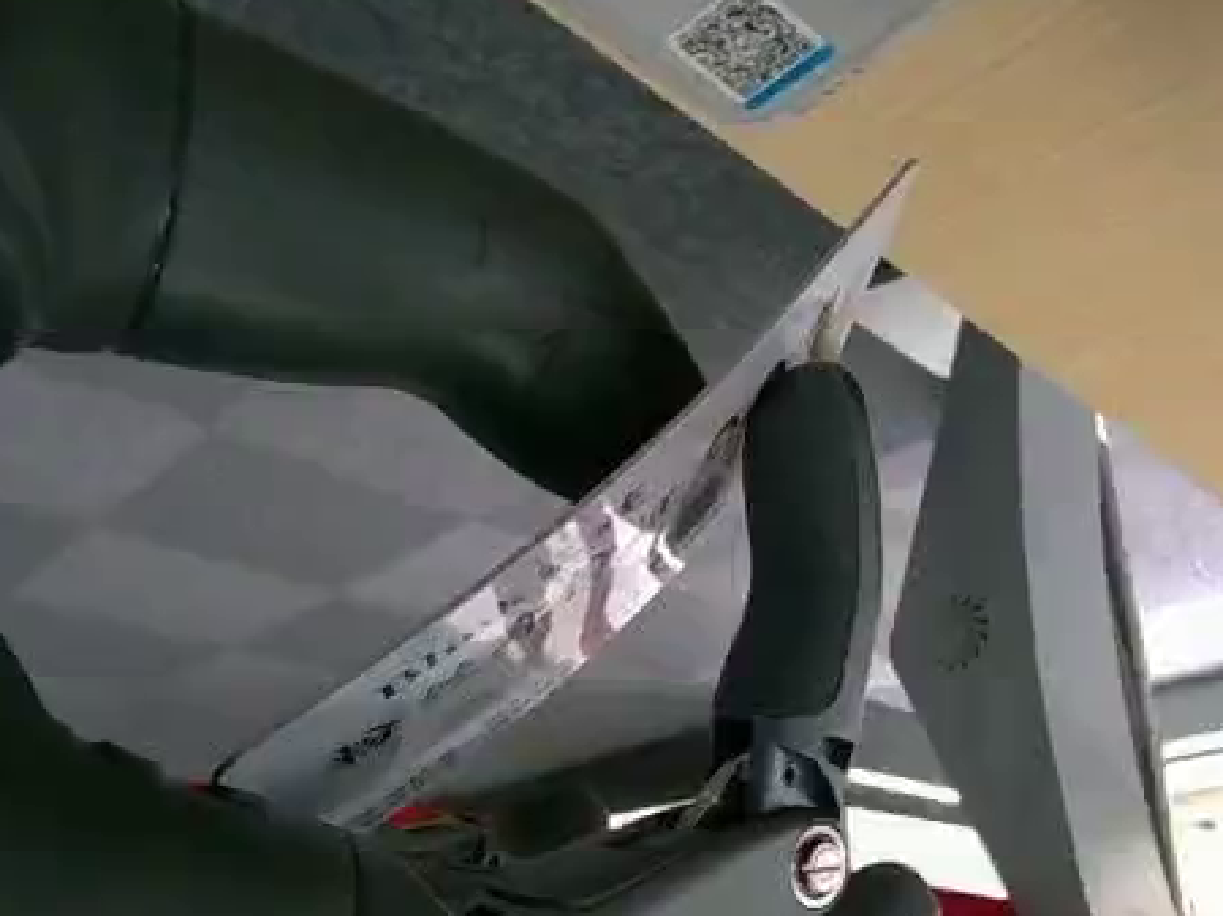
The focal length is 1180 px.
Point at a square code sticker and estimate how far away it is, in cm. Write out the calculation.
Location: (778, 20)
Opposite edges: (708, 5), (791, 88)
Span in pixels = √((791 − 708)² + (88 − 5)²) = 117 px
Real span ≈ 2.3 cm
Distance = focal length × real span ÷ span in pixels = 1180 × 2.3 ÷ 117 = 23.2 cm
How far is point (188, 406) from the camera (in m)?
1.953
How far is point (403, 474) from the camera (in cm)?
222.9
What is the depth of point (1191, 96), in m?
0.278
